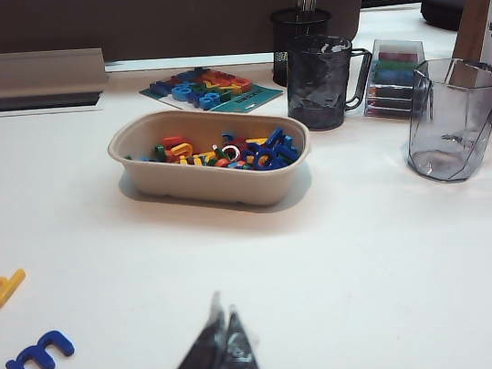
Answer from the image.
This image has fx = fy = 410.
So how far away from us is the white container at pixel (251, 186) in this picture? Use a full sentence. The white container at pixel (251, 186) is at a depth of 35.7 cm.
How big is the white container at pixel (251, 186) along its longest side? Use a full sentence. Based on the photo, the length of the white container at pixel (251, 186) is estimated at 17.8 cm.
